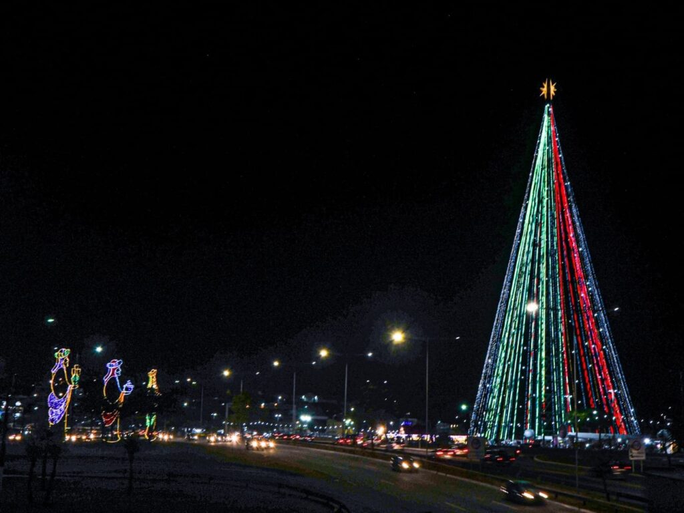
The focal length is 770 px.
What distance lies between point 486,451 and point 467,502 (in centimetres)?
2406

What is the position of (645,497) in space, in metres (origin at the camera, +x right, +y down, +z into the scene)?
(13.59, 10.81, 34.44)

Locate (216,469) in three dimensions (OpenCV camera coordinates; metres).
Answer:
(-9.18, 15.64, 56.38)

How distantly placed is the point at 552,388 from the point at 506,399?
7.25 m

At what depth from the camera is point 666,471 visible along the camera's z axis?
2064 inches

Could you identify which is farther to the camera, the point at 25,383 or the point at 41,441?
the point at 25,383

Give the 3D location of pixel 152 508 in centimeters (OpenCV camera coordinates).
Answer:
(-802, 1067, 3256)

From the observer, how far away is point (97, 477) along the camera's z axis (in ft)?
160

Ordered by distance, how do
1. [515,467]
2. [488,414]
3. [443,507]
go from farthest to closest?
[488,414] → [515,467] → [443,507]

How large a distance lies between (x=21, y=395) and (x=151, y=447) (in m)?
13.7

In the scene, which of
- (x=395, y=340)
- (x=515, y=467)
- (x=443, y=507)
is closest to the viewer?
(x=443, y=507)

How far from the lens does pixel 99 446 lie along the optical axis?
76812 mm

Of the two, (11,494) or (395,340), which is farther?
(395,340)

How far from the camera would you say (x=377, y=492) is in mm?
42156

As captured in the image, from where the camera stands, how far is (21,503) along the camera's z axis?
33.3 metres

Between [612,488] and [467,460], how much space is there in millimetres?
23108

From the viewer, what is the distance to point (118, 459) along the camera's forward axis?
63.9 m

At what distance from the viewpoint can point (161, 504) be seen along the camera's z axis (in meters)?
34.3

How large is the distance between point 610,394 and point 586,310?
33.0 feet

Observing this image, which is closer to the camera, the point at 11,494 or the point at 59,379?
the point at 11,494

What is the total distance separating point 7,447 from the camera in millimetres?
70562

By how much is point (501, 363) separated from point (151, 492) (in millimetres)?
32313

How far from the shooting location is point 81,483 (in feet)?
144
